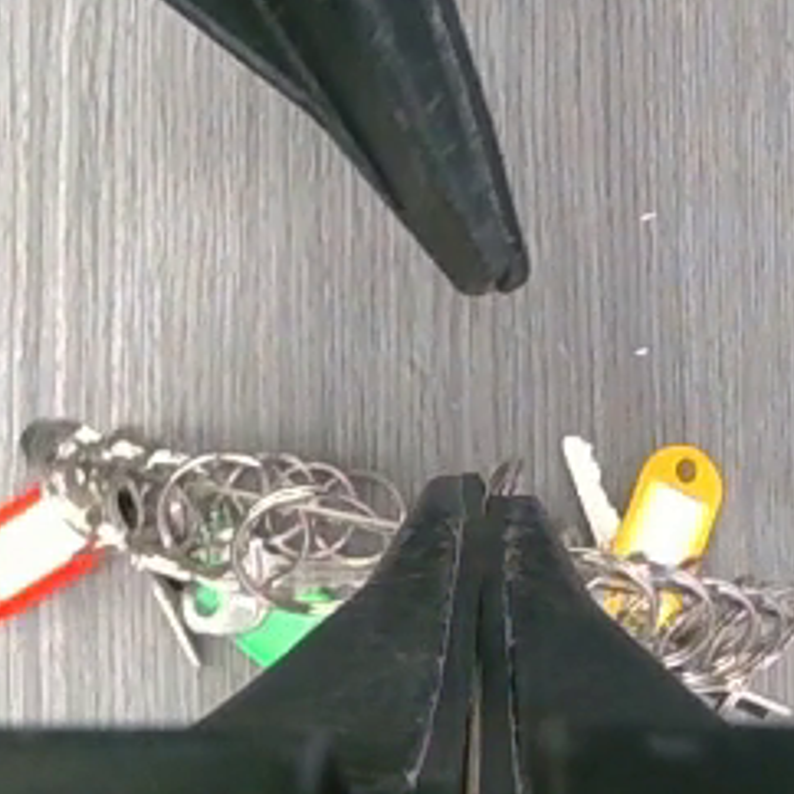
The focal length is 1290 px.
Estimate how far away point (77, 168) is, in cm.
30.7
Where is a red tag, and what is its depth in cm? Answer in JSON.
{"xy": [27, 546], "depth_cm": 29.8}
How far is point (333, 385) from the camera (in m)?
0.312
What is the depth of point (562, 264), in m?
0.323
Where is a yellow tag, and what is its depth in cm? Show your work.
Pixel: (677, 497)
Opposite edges: (653, 559), (697, 449)
Apparent span = √((697 − 653)² + (559 − 449)²) = 118 px
True span ≈ 3.0 cm
Depth = focal length × true span / apparent span = 1290 × 3.0 / 118 = 32.8 cm
